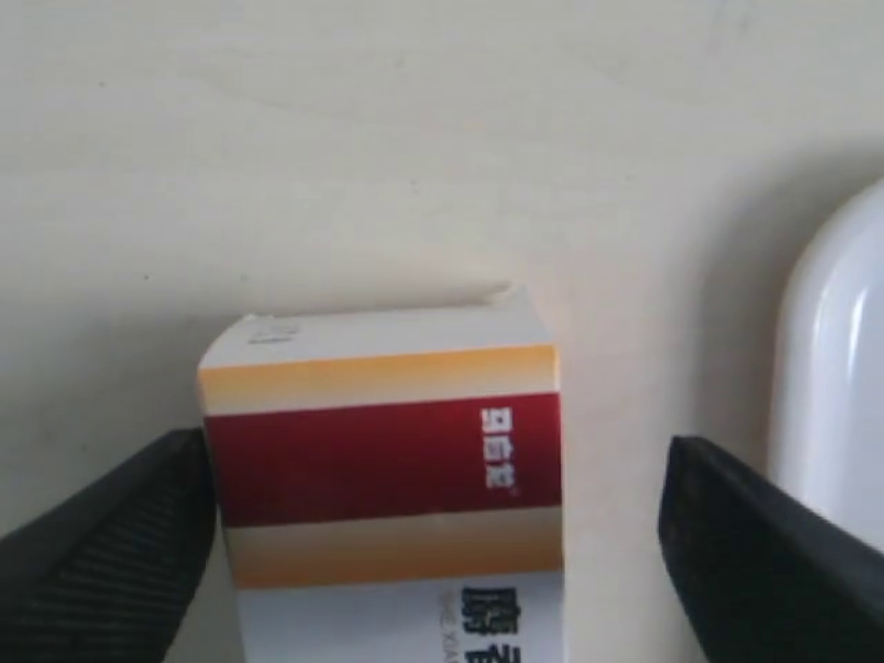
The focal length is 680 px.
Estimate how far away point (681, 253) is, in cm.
13.5
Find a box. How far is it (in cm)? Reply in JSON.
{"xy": [384, 442], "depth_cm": 10.8}
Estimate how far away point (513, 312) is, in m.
0.124
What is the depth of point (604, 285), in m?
0.137
